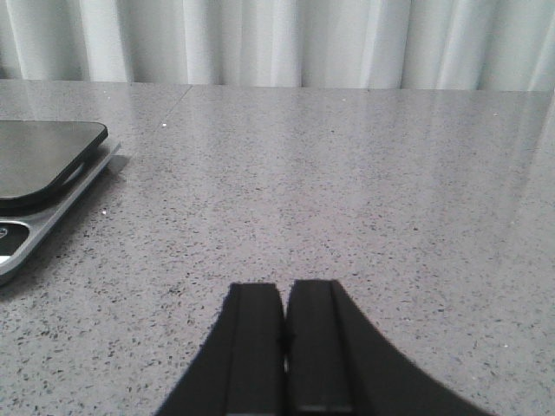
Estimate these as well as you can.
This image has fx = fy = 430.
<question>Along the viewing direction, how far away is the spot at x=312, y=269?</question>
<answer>10.3 inches</answer>
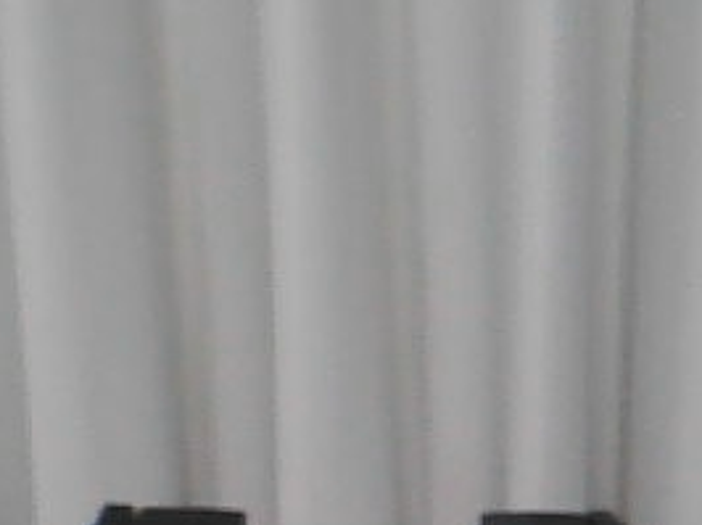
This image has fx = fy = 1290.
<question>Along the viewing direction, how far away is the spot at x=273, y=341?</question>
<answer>28.0 inches</answer>
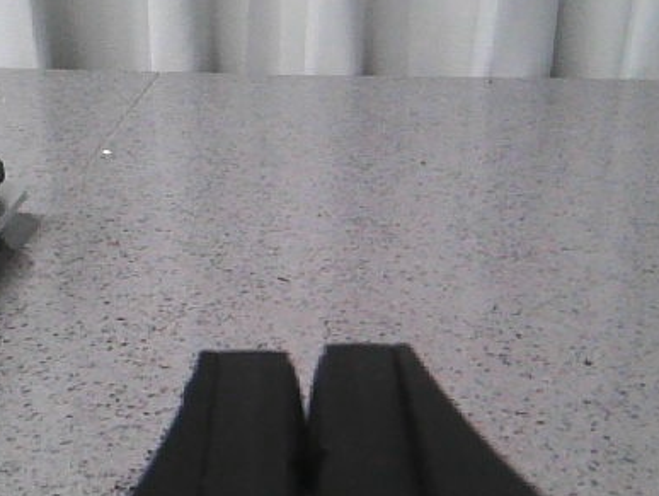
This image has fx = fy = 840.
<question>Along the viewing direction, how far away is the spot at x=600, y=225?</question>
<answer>17.0 inches</answer>
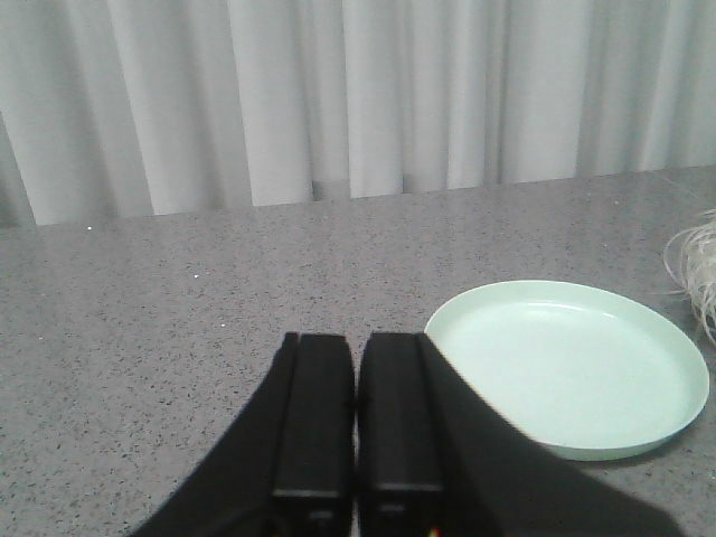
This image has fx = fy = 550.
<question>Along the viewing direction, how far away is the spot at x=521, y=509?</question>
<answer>2.4 inches</answer>
